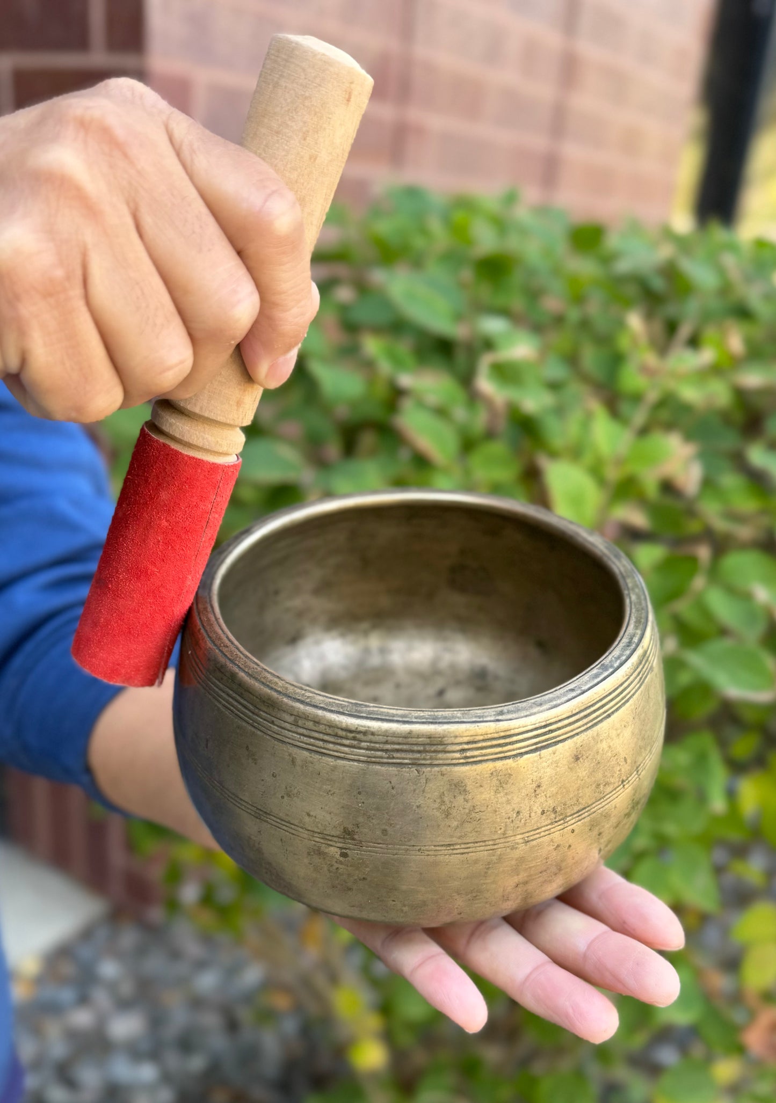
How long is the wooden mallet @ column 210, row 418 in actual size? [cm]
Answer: 18.3
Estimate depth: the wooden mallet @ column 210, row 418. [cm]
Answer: 40.7
